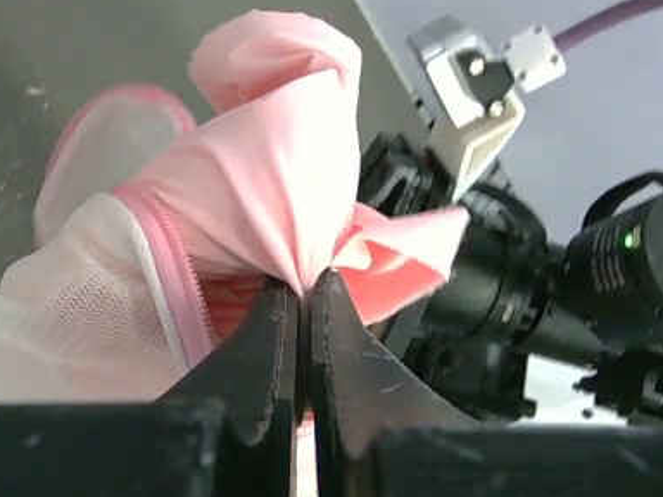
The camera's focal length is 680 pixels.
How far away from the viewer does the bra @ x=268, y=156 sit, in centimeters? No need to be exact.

14

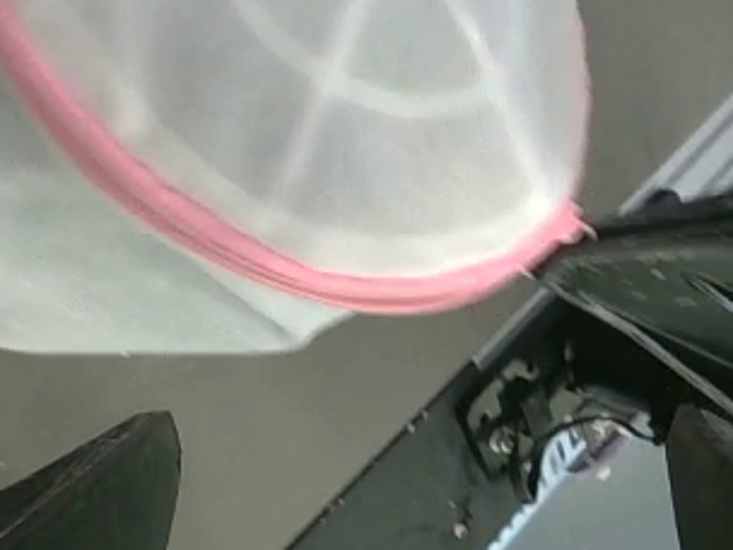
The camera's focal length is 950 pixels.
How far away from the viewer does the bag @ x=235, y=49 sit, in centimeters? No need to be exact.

18

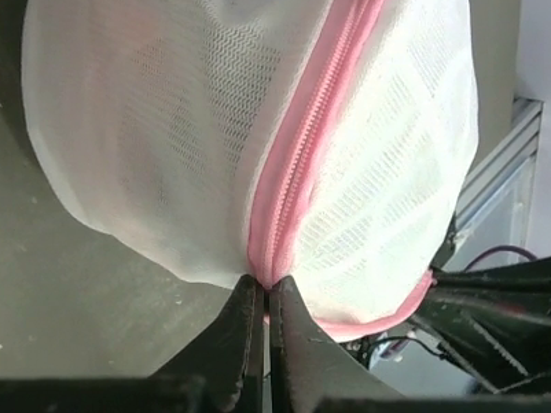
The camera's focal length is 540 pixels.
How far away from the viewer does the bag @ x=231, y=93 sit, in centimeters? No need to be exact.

13

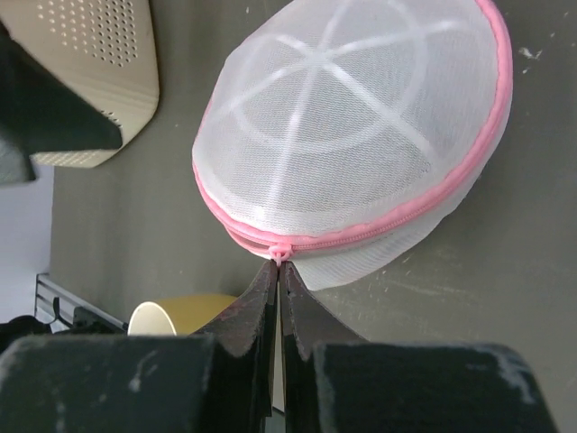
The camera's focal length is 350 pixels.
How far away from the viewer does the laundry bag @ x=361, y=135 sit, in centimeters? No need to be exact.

14

